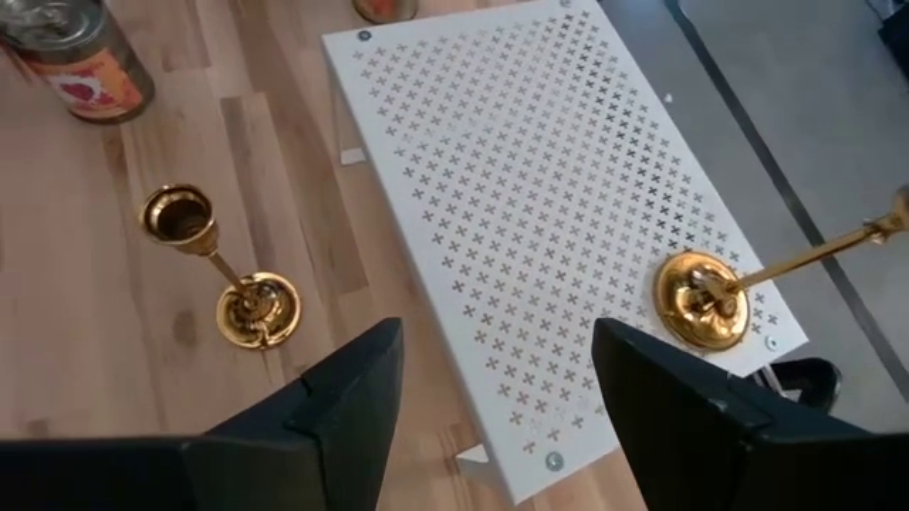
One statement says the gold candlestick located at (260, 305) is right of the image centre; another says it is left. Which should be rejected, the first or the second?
The first

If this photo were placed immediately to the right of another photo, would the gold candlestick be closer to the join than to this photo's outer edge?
Yes

